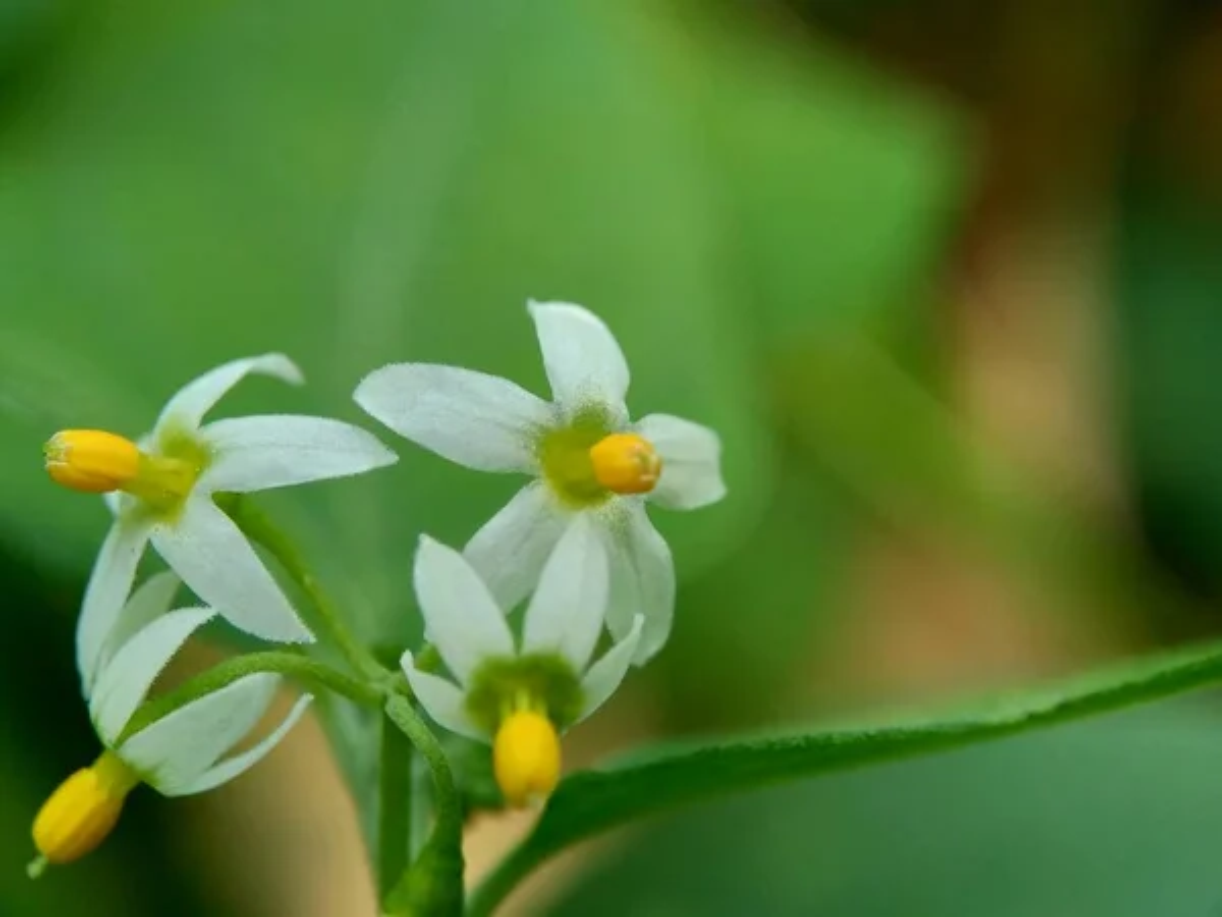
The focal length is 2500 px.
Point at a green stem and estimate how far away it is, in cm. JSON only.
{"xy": [251, 667], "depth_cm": 5.3}
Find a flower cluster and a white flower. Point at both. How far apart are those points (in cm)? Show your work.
Flower cluster: pixel (455, 591), depth: about 5.2 cm
White flower: pixel (563, 461), depth: about 5.5 cm
Gap in the image plane: about 0.3 cm
Depth gap = 5.5 - 5.2 = 0.3 cm
Distance = sqrt(gap in the image plane^2 + depth gap^2) = sqrt(0.3^2 + 0.3^2) = 0.4 cm
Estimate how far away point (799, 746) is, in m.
0.055
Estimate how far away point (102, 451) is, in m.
0.056
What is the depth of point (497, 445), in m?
0.055
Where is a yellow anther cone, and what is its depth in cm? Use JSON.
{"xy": [82, 812], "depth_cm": 5.4}
